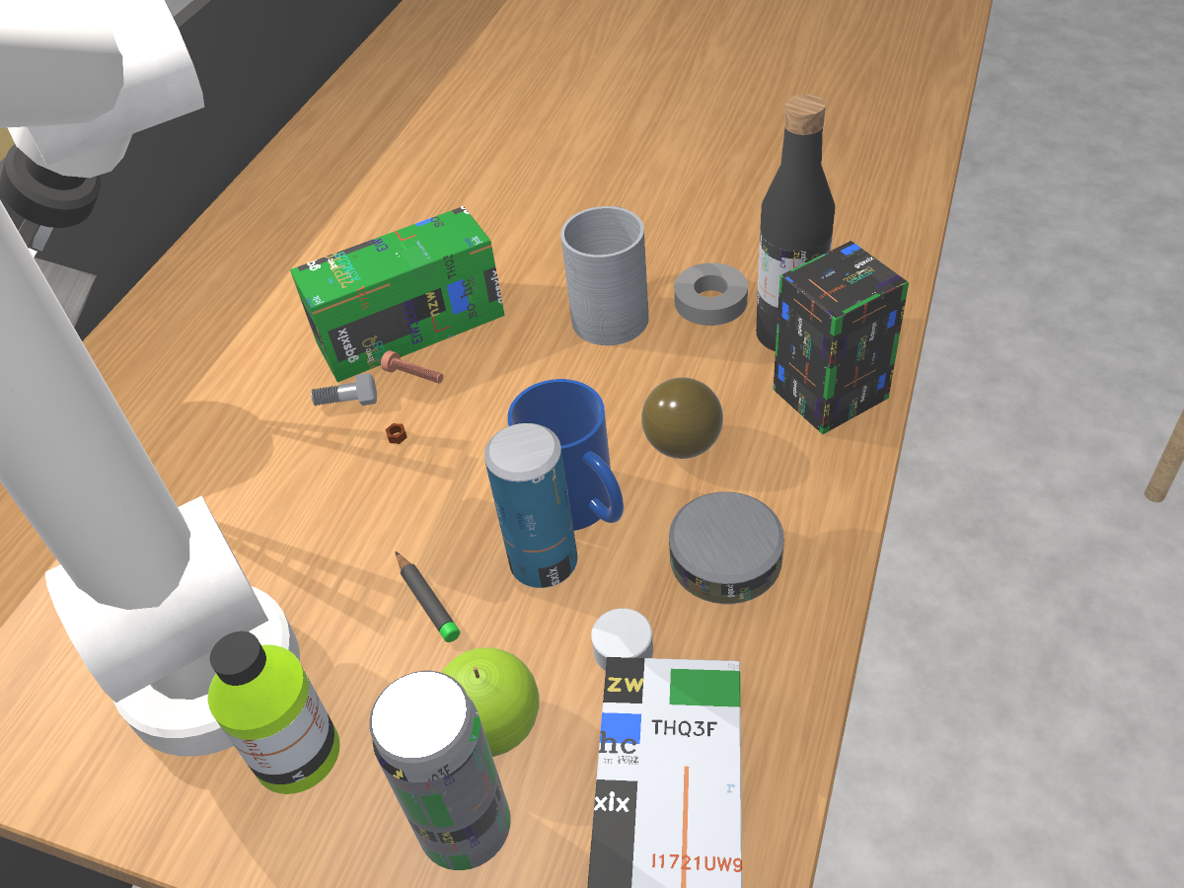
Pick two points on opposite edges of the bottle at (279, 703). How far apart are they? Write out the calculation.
True span ≈ 5.8 cm
Opposite edges: (229, 737), (311, 683)
Apparent span = √((311 − 229)² + (737 − 683)²) = 98 px
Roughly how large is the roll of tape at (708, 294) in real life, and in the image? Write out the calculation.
True span ≈ 6.8 cm
Opposite edges: (674, 294), (747, 294)
Apparent span = 747 − 674 = 73 px
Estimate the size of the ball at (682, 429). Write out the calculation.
True span ≈ 6.5 cm
Opposite edges: (682, 377), (682, 458)
Apparent span = 458 − 377 = 81 px
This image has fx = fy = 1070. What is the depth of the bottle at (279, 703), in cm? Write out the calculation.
Depth = focal length × true span ÷ apparent span = 1070 × 5.8 ÷ 98 = 63.3 cm
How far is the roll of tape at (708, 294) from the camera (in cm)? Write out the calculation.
Depth = focal length × true span ÷ apparent span = 1070 × 6.8 ÷ 73 = 99.7 cm
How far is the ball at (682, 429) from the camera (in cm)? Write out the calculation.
Depth = focal length × true span ÷ apparent span = 1070 × 6.5 ÷ 81 = 85.9 cm
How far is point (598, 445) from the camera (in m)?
0.80
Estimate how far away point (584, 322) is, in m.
0.98
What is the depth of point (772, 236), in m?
0.88
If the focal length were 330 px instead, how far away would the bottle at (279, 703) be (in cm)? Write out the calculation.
Depth = focal length × true span ÷ apparent span = 330 × 5.8 ÷ 98 = 19.5 cm
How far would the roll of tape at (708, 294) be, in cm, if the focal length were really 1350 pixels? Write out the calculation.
Depth = focal length × true span ÷ apparent span = 1350 × 6.8 ÷ 73 = 125.8 cm
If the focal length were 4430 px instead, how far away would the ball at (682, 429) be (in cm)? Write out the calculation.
Depth = focal length × true span ÷ apparent span = 4430 × 6.5 ÷ 81 = 355.5 cm
